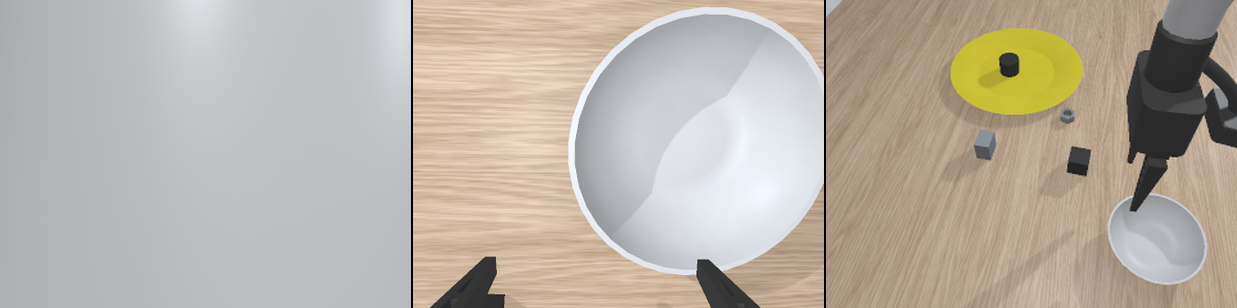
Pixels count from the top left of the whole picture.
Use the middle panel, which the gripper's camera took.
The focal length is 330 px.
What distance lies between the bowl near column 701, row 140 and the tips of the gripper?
9.9 cm.

